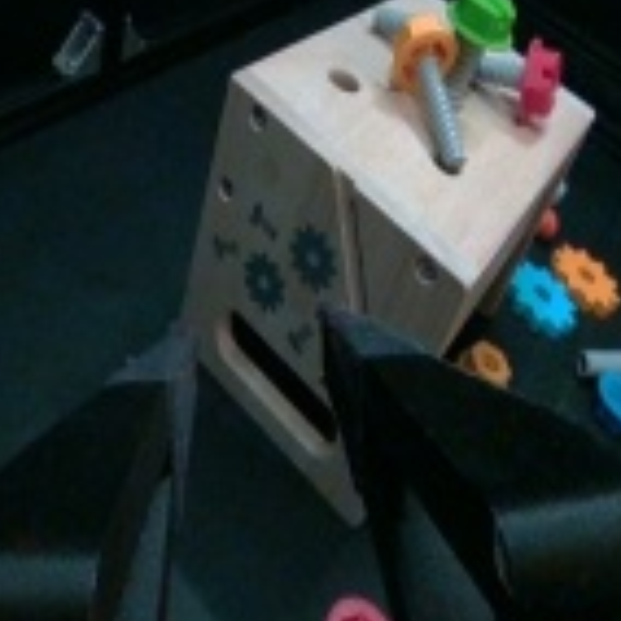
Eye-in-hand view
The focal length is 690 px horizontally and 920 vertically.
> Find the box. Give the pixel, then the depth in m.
387,198, 0.26m
